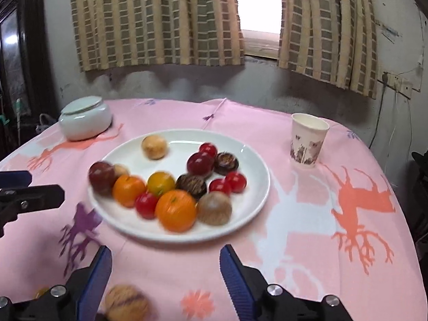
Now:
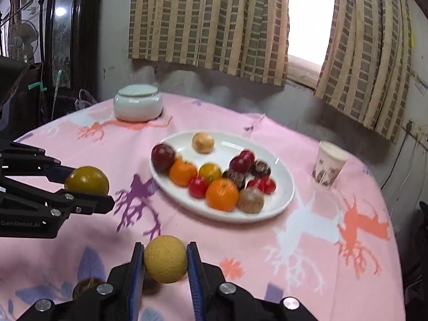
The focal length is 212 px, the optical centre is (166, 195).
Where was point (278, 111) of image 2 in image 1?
[243, 92]
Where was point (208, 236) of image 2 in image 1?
[165, 267]
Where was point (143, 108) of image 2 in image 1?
[89, 122]
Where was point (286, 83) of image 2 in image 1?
[246, 61]
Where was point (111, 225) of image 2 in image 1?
[59, 269]
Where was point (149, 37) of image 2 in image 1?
[96, 45]
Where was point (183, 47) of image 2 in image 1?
[132, 47]
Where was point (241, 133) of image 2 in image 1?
[200, 125]
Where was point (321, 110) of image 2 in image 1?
[288, 80]
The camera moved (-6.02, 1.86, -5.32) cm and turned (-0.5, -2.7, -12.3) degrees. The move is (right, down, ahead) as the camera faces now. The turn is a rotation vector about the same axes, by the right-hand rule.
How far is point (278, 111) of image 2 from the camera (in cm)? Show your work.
Match in image 1: (243, 92)
Lens distortion: too large to triangulate
Estimated depth ≈ 89.4 cm
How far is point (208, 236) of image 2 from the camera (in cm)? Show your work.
Match in image 1: (165, 267)
Lens distortion: small
With the camera's turn undone = (165, 267) rotated by (0.5, 2.7, 12.3) degrees = (160, 264)
Disparity in x = 160 - 208 = -48 px
Pixels from centre = 160 - 166 = -6 px
Depth = (focal length · move right - pixels from centre · move ahead) / disparity = (212 · (-6.02) - (-6) · (-5.32)) / (-48) = (-1276.24 - 31.92) / (-48) = -1308.16 / (-48) = 27.3 cm
